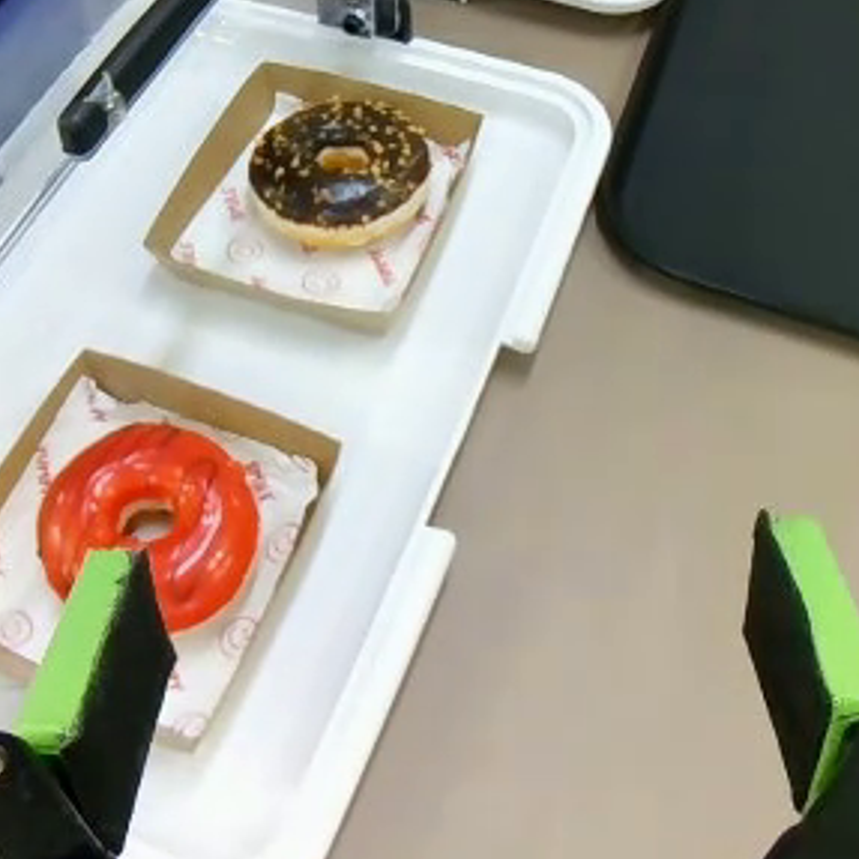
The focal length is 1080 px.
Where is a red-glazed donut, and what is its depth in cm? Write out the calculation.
Location: (148, 468)
Edge pixels: (49, 490), (252, 554)
Size in the image = sqrt((252 - 49)^2 + (554 - 490)^2) = 213 px
Physical size: about 8.8 cm
Depth = focal length * physical size / size in the image = 1080 * 8.8 / 213 = 44.6 cm
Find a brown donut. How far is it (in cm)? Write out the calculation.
Location: (342, 169)
Edge pixels: (249, 173), (426, 173)
Size in the image = 426 - 249 = 177 px
Physical size: about 9.1 cm
Depth = focal length * physical size / size in the image = 1080 * 9.1 / 177 = 55.5 cm
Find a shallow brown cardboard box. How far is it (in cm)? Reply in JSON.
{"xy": [121, 378], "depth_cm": 47.8}
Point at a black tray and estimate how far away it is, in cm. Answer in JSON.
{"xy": [833, 133], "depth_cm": 60.6}
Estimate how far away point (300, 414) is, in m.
0.489
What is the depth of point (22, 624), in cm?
42.2
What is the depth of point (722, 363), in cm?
51.0
